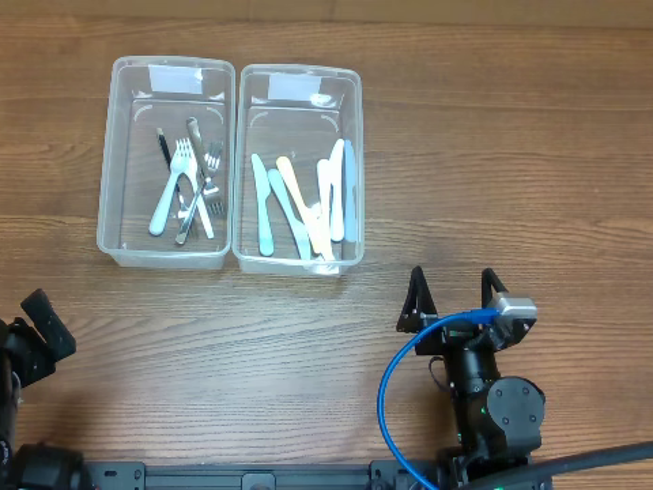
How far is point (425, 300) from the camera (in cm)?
71.0
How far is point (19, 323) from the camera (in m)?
0.555
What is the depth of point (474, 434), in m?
0.668
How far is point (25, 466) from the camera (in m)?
0.679
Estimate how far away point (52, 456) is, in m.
0.692
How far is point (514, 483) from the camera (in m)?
0.642
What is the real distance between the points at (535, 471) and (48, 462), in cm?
52.5
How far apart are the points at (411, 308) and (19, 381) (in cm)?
44.7
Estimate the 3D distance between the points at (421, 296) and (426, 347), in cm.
6.1
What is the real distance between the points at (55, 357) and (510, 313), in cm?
51.1
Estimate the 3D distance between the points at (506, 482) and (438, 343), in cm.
15.6
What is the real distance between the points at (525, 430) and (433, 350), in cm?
15.4
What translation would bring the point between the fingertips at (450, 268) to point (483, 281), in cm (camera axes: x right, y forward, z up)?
4.5, 1.3, -1.6
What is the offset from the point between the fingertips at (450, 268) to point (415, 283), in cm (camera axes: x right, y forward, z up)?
-4.7, -1.5, -1.8
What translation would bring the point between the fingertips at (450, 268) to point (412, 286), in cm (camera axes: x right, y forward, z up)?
-5.1, -1.6, -2.1
